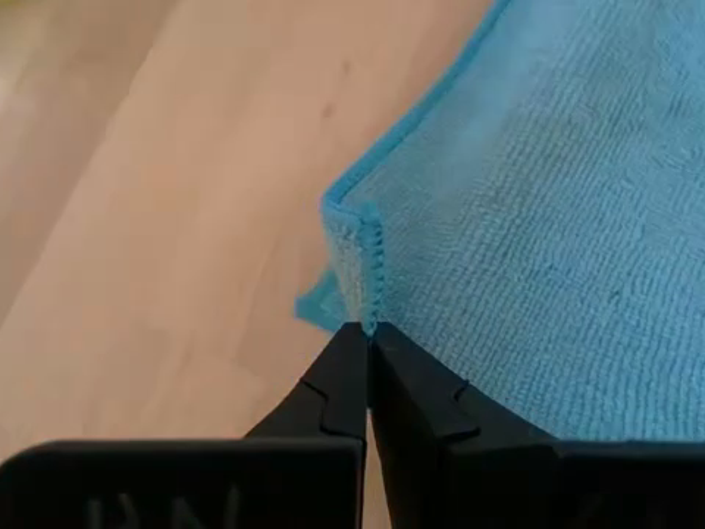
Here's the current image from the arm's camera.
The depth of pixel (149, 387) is 5.6 inches.
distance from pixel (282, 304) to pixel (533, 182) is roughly 3.2 inches
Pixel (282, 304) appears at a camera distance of 5.6 inches.
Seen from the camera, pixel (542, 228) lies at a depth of 5.3 inches.
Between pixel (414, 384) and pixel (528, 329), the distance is 2.5 inches.
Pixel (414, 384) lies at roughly 3.0 inches from the camera.
